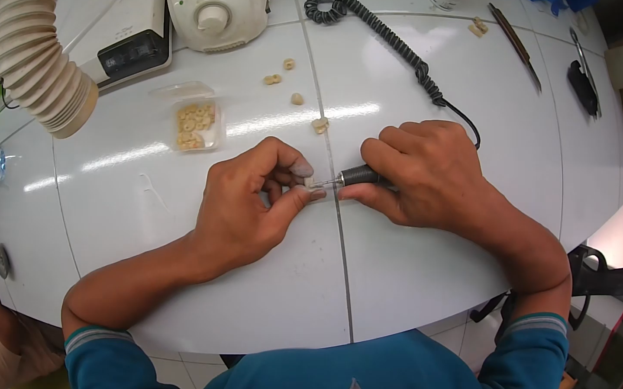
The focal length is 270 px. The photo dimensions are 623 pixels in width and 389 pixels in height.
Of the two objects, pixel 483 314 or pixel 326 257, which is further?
pixel 483 314

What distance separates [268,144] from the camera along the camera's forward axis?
0.215 m

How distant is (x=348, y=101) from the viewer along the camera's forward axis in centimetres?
26.9

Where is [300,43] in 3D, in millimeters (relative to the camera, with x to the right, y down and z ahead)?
(-9, -166, 259)

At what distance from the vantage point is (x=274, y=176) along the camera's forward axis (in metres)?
0.260

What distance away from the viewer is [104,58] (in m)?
0.190

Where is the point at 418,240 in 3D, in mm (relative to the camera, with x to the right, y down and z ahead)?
(126, 54, 290)

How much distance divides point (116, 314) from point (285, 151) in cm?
27.4

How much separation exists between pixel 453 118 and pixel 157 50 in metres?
0.338

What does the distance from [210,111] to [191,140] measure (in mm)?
38

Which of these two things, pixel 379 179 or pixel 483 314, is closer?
pixel 379 179

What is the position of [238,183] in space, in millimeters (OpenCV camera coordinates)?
(-55, -8, 199)

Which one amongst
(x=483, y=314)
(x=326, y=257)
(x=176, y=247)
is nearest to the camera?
(x=176, y=247)

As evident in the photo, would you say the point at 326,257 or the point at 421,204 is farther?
the point at 326,257

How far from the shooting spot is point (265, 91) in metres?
0.263

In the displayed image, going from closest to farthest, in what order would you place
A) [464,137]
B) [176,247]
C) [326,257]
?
[464,137], [176,247], [326,257]

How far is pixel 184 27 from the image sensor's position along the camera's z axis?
0.668 feet

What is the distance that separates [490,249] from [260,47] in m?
0.334

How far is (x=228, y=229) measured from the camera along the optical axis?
0.208 m

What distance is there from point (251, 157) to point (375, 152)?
110mm

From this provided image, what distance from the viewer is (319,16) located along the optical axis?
0.246 metres

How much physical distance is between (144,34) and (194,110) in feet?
0.336

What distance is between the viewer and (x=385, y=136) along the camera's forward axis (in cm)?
24.7
